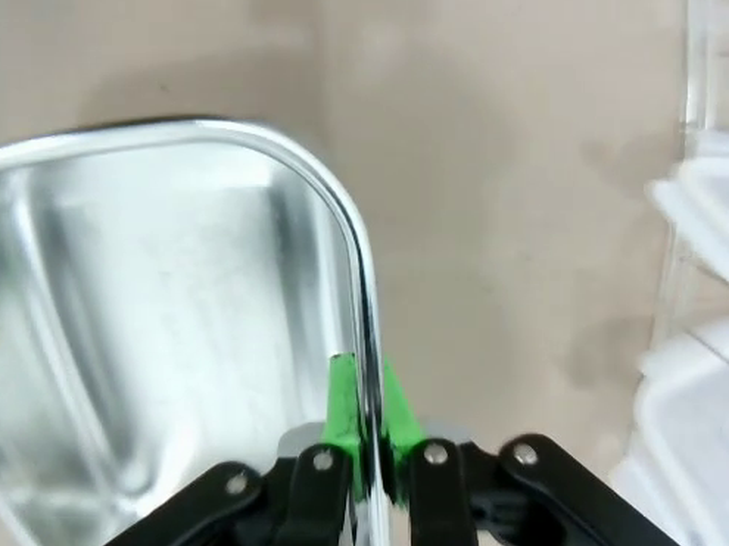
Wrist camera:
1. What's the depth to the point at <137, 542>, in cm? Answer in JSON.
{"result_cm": 8.0}
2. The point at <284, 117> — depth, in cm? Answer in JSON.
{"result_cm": 23.3}
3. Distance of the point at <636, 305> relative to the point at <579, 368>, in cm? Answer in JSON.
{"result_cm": 5.0}
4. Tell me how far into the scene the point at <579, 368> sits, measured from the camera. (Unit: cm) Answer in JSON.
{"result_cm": 29.5}
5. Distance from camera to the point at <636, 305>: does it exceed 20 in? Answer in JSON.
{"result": false}
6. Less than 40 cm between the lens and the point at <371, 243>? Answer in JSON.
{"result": true}
